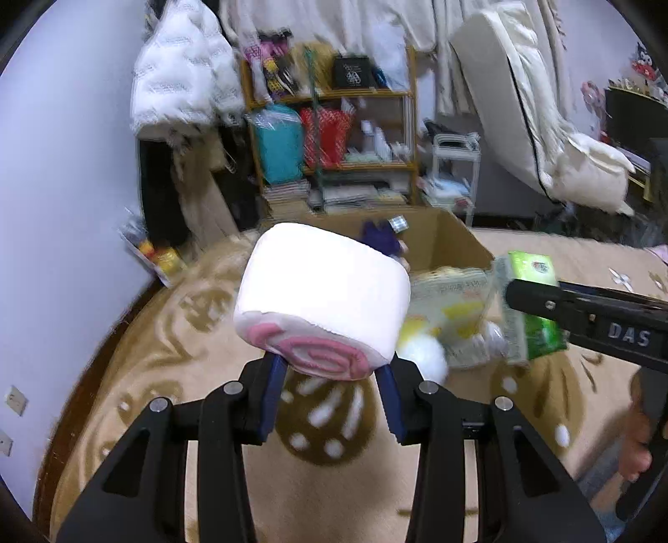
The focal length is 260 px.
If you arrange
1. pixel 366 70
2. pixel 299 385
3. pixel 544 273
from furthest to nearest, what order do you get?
pixel 366 70 → pixel 299 385 → pixel 544 273

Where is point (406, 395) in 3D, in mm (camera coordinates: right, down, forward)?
(26, 42, 78)

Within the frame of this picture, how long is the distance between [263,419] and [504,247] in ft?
1.815

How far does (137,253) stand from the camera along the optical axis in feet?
2.916

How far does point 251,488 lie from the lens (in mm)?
163

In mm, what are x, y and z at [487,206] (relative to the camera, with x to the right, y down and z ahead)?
(959, -403, 1334)

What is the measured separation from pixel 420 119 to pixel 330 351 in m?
1.384

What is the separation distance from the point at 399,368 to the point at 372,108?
1341 millimetres

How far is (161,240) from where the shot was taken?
0.895m

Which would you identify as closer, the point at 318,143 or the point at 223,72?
the point at 223,72

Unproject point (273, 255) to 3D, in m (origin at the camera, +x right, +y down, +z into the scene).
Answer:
(-0.022, -0.007, 0.097)

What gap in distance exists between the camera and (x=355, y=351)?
9.0 centimetres

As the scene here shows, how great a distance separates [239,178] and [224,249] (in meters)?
0.699

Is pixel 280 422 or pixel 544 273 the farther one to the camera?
pixel 280 422

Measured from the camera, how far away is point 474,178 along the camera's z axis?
872 mm

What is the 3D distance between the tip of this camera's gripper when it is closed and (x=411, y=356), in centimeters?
13.7

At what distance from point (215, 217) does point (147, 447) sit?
113.0 cm

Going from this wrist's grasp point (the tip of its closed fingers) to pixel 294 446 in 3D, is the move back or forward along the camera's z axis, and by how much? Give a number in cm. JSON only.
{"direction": "forward", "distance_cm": 7.0}

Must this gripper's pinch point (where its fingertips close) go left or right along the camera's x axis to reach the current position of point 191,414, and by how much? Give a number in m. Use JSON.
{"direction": "left", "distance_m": 0.046}

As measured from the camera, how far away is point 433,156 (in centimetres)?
83.8

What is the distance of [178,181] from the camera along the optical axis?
0.853 m

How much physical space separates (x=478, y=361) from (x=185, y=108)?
2.979 ft

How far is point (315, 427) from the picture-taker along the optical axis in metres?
0.217

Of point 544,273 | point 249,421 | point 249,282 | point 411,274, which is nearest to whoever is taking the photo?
point 249,421

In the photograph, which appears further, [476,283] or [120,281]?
[120,281]

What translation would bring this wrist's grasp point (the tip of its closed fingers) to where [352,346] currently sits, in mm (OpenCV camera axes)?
(8, -9, -42)

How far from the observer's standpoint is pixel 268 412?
74mm
